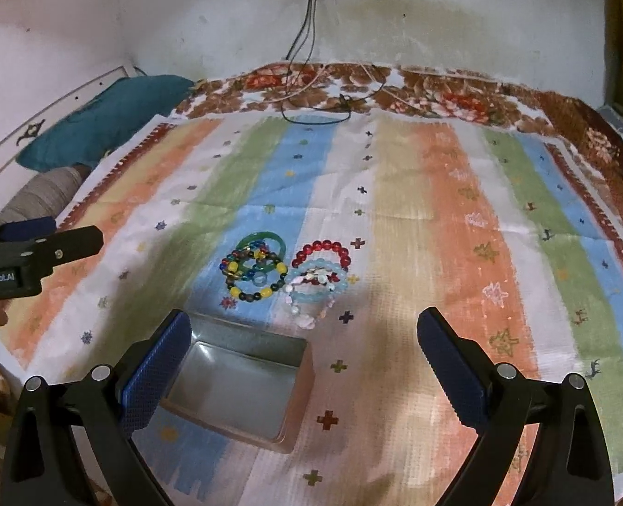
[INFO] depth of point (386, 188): 459 mm
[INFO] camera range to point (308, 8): 708 mm
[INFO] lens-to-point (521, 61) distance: 634 mm
